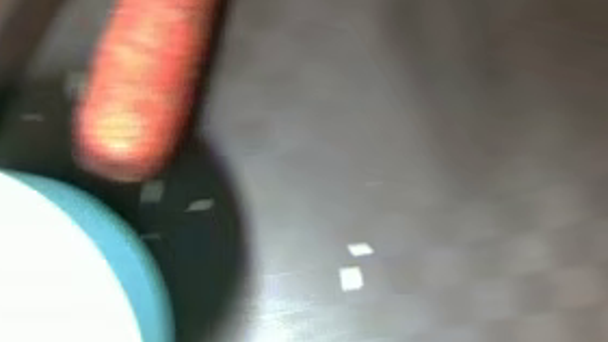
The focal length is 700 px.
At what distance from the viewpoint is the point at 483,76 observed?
0.662ft

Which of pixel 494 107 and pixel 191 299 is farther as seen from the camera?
pixel 191 299

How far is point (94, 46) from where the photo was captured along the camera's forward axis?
22.4cm

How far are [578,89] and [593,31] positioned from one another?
1.7 cm

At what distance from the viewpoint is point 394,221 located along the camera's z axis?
0.696 feet

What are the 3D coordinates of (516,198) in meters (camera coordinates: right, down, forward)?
(0.063, 0.008, 0.204)

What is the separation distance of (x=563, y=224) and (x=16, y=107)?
175mm

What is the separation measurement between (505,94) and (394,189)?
0.043 meters

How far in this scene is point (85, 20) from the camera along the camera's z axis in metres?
0.223

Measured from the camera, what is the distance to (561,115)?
7.83 inches

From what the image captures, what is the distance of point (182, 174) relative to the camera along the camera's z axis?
223mm

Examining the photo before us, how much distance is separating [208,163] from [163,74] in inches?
1.38

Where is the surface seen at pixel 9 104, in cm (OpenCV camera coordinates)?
(-9.5, -2.2, 23.2)

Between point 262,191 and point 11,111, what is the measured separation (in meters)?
0.087

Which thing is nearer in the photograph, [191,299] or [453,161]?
[453,161]

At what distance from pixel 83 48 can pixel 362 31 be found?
8.9cm

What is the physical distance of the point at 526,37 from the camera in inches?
7.80

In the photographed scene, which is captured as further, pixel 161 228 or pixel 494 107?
pixel 161 228

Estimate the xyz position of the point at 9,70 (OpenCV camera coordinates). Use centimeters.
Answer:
(-9.5, -3.3, 23.0)

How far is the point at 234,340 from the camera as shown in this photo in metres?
0.227

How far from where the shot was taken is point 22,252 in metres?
0.213
